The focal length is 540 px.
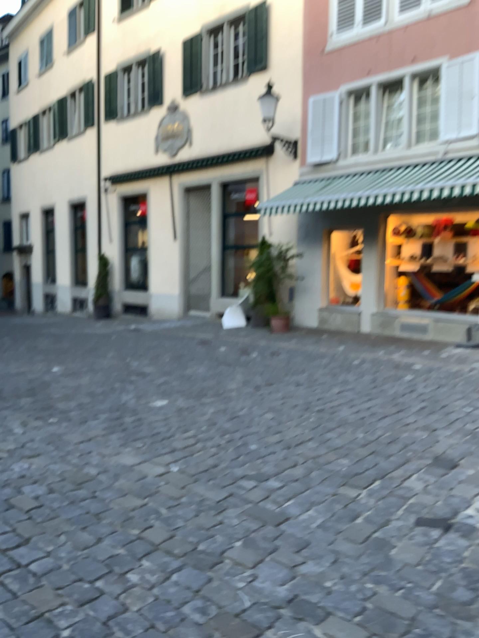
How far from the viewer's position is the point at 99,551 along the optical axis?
236cm

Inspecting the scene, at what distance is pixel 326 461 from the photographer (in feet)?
11.6

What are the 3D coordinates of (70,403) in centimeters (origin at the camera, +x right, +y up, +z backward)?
(-149, -81, -473)

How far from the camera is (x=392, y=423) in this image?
440 cm

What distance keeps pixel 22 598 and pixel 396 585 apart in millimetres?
1460

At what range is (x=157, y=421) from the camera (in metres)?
4.34

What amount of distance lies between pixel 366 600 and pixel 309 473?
125 cm

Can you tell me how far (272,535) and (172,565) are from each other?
526mm

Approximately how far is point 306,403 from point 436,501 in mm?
2064

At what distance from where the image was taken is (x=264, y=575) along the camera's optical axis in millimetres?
2221

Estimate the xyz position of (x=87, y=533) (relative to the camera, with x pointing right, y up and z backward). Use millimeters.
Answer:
(-706, -1035, -2510)

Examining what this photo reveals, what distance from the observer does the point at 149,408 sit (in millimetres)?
4688

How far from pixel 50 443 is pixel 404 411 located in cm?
297

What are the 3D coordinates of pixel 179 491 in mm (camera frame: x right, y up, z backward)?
(-331, -1008, -3023)

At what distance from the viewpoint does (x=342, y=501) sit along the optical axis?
2.96m

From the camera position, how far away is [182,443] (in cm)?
382

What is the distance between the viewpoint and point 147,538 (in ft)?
8.16
